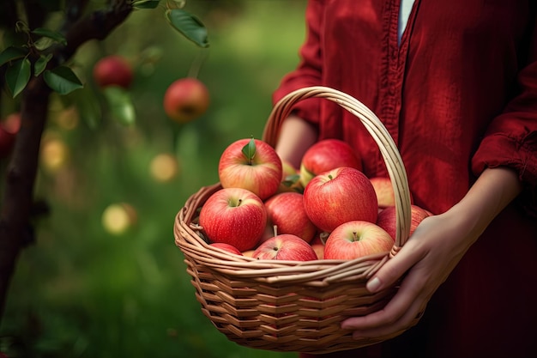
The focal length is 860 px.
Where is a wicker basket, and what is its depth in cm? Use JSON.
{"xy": [292, 285], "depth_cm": 90.0}
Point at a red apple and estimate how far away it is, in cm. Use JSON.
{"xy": [340, 198], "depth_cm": 99.9}
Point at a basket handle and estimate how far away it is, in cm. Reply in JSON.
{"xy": [374, 132], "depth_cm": 93.0}
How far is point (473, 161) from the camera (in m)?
1.033
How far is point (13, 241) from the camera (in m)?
1.227
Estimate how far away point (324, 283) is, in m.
0.885
